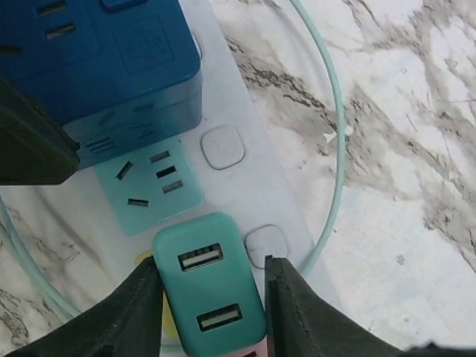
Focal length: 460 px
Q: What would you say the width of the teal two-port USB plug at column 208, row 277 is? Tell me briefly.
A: 2.5 cm, roughly.
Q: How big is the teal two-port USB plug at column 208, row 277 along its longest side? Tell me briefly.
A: 3.9 cm, roughly.
